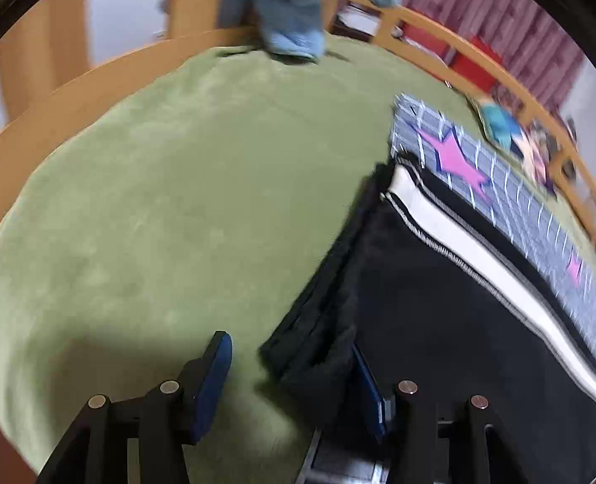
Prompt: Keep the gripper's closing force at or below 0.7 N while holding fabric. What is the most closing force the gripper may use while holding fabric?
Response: The gripper may use at most 0.7 N while holding fabric.

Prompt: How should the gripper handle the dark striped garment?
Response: Pinch it gently by an edge and move it slowly so that it doesn't bunch up or snag.

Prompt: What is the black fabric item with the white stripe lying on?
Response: It is lying on the green cover of the bed.

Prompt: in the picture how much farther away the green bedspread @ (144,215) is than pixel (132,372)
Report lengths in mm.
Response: 50 millimetres

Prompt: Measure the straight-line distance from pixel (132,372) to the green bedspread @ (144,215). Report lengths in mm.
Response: 92 millimetres

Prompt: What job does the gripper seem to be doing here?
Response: Folding or arranging clothes

